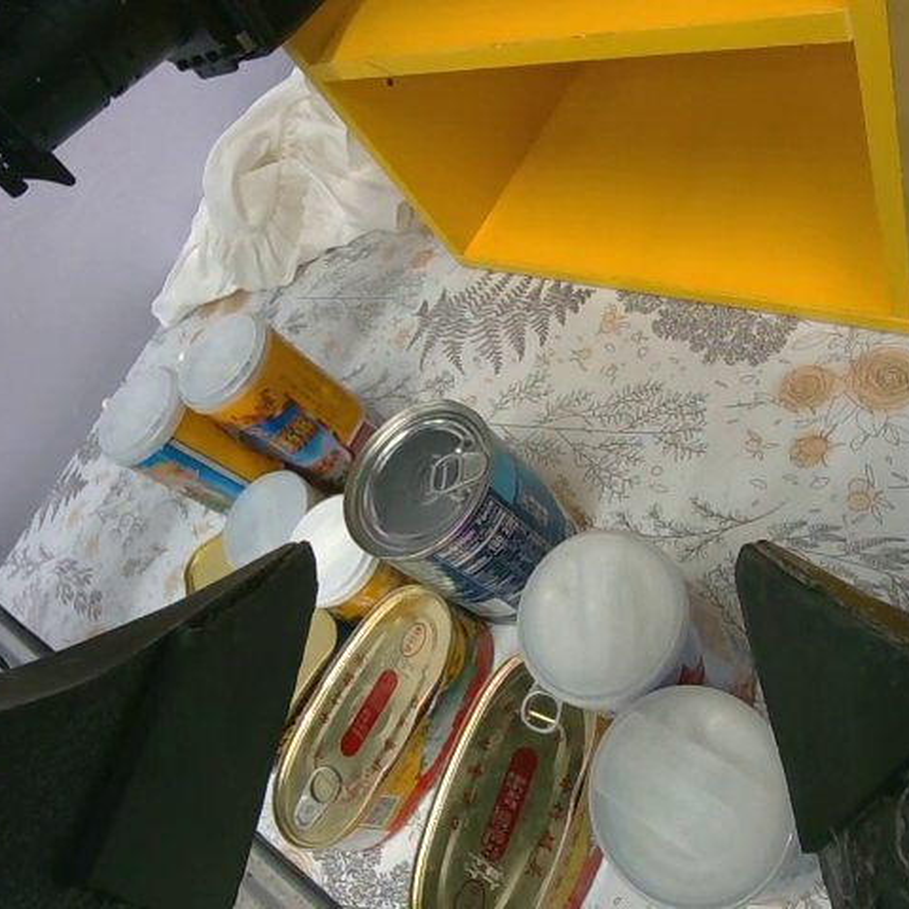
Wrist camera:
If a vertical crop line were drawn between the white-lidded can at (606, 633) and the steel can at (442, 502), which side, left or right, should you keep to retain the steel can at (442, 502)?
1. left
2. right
1
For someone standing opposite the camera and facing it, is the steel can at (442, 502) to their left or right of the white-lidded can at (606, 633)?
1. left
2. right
2
